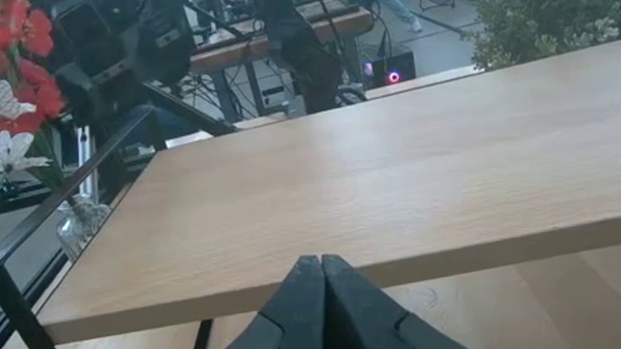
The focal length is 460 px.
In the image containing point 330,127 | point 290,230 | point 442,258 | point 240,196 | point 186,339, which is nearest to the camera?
point 442,258

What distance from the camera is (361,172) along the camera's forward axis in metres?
0.23

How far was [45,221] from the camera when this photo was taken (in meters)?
0.19

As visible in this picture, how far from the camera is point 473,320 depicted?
31.9cm

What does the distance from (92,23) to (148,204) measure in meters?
0.36

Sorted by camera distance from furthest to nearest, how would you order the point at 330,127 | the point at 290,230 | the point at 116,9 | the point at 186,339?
the point at 116,9 → the point at 186,339 → the point at 330,127 → the point at 290,230

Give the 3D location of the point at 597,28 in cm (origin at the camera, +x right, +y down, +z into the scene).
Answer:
(22.9, -11.6, 38.5)

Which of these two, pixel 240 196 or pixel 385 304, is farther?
pixel 240 196

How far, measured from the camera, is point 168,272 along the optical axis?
7.21 inches

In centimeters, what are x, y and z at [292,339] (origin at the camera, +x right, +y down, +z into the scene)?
(-0.3, 2.4, 6.3)

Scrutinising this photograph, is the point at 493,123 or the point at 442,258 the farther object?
the point at 493,123

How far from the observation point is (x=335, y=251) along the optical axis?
0.561 ft

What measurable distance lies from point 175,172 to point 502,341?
0.784 ft

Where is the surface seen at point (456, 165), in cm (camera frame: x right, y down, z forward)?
(6.5, -0.4, 20.9)

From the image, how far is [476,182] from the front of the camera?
192 mm

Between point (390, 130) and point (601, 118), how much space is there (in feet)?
0.33

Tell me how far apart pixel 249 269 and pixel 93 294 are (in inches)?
2.70

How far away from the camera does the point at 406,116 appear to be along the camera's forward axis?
0.927 ft

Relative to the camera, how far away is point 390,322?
70mm

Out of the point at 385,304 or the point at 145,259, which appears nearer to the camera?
the point at 385,304

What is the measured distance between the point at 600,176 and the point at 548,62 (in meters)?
0.16

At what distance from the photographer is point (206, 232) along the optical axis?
204mm

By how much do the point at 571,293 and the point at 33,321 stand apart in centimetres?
33.1
